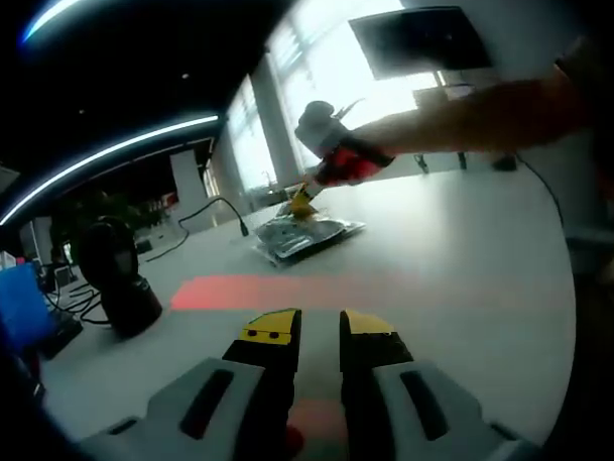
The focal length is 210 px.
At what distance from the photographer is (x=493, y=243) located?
15.6cm

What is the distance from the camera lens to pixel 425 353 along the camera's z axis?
93 mm

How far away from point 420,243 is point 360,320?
0.18m

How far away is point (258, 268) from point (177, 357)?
0.21 m

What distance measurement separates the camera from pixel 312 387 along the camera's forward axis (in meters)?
0.10

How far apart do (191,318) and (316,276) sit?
0.578 feet

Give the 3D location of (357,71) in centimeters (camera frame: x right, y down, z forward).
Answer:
(36.9, -118.0, 122.4)

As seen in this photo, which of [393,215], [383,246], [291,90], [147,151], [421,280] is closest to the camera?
[421,280]

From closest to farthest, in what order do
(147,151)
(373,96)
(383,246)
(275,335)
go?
(275,335)
(383,246)
(373,96)
(147,151)

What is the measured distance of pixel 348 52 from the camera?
1191mm

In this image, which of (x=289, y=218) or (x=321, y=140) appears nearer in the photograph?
(x=321, y=140)

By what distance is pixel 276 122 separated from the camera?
7.323 feet

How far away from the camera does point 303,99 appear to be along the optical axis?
5.843ft

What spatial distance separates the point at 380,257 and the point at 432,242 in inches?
2.67

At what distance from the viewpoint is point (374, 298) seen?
0.17 m

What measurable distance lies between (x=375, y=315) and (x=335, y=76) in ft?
6.00

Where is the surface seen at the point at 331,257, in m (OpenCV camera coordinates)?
(0.035, 0.039, 0.303)

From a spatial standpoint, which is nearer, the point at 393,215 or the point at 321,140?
the point at 321,140

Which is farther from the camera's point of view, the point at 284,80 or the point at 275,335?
the point at 284,80

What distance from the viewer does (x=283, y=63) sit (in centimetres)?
175.5

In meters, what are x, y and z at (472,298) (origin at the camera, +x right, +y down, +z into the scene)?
(0.119, 0.051, 0.114)

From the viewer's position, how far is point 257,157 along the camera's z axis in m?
2.89

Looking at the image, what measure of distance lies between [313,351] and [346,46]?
185.0 centimetres
